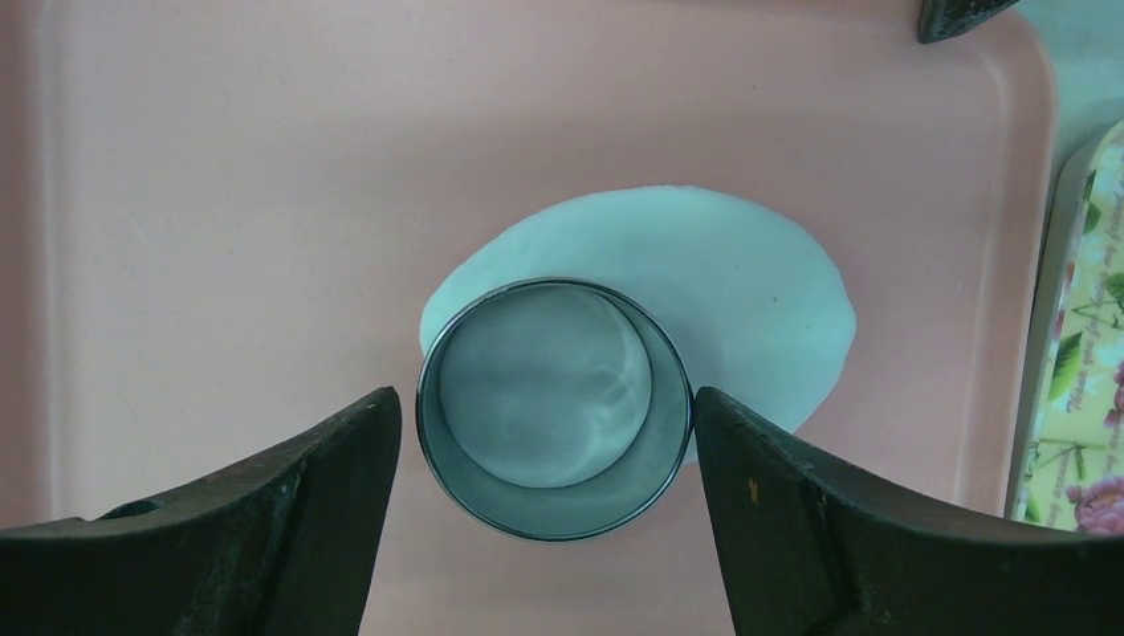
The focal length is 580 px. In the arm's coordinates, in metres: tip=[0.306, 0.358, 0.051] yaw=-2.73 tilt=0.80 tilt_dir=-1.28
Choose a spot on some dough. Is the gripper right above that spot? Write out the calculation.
Dough: at (742, 305)
Spot straight below the gripper: (539, 387)
Gap right in the picture ≈ 0.061 m
Gap up in the picture ≈ 0.025 m
Picture right, in the arm's axes = (cos(yaw), sin(yaw)) = (cos(-2.73), sin(-2.73)) = (-0.916, -0.400)
Picture up, in the arm's axes = (-sin(yaw), cos(yaw)) = (0.400, -0.916)
Move = gap right · picture right + gap up · picture up = 0.061 · (-0.916, -0.400) + 0.025 · (0.400, -0.916) = (-0.046, -0.047) m
Target = tip + move = (0.306, 0.358) + (-0.046, -0.047) = (0.260, 0.311) m
Length of the move = √((-0.046)² + (-0.047)²) = 0.066 m
Lined up (within 0.02 m)? 0.066 ≥ 0.02, so no
